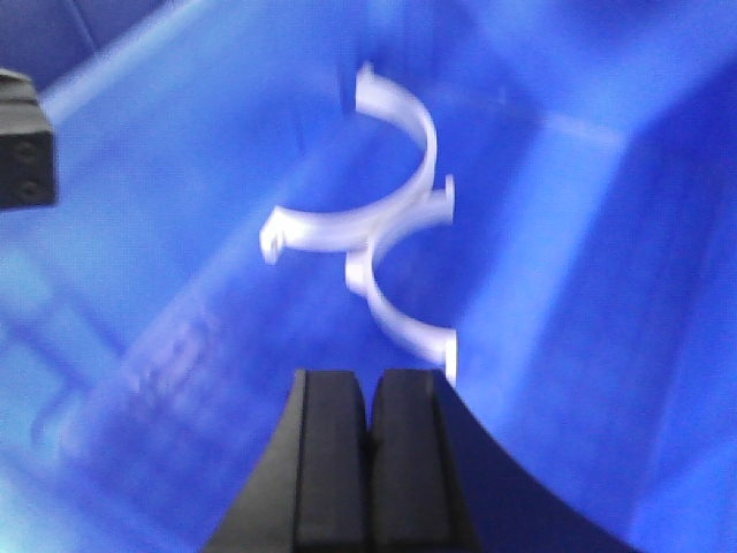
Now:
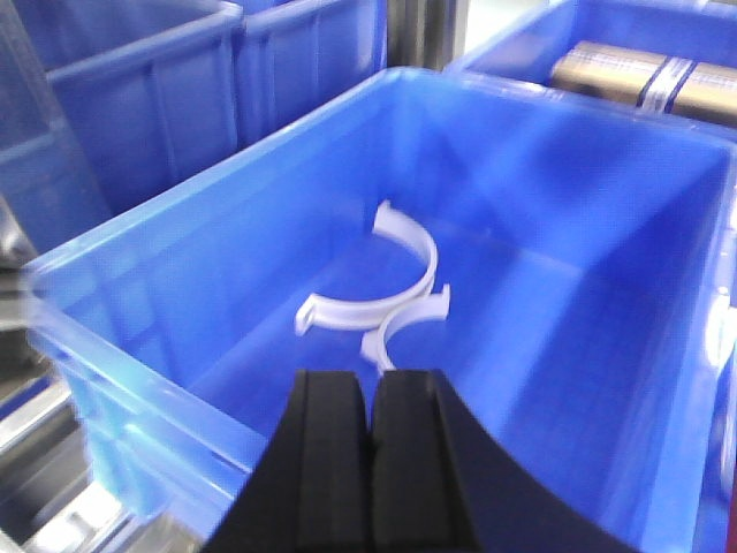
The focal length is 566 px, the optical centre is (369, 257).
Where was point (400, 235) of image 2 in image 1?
[388, 110]
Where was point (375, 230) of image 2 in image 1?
[358, 107]
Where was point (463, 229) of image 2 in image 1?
[470, 94]
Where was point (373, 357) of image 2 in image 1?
[361, 288]
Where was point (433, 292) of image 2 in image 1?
[434, 188]
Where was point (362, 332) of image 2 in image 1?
[345, 253]
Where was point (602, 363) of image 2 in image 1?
[653, 266]
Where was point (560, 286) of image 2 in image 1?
[596, 162]
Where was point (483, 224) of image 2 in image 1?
[495, 84]
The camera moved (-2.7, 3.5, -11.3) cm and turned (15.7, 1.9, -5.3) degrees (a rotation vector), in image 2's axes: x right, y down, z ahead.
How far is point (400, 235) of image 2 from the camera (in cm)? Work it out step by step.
Same point in image 1: (388, 110)
Lens distortion: small
Without the rotation = (388, 110) rotated by (-15.7, -1.9, 5.3) degrees = (375, 270)
Disparity in y = 270 − 235 = 35 px
Pixels from centre = 270 − 257 = 13 px
Depth = (focal length × move down − pixels from centre × move ahead) / disparity = (566 × 3.5 − 13 × (-11.3)) / 35 = (1981 − (-146.9)) / 35 = 2127.9 / 35 = 60.8 cm
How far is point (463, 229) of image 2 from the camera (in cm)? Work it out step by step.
Same point in image 1: (470, 94)
Lens distortion: small
Without the rotation = (470, 94) rotated by (-15.7, -1.9, 5.3) degrees = (454, 262)
Disparity in y = 262 − 229 = 33 px
Pixels from centre = 262 − 257 = 5 px
Depth = (focal length × move down − pixels from centre × move ahead) / disparity = (566 × 3.5 − 5 × (-11.3)) / 33 = (1981 − (-56.5)) / 33 = 2037.5 / 33 = 61.7 cm
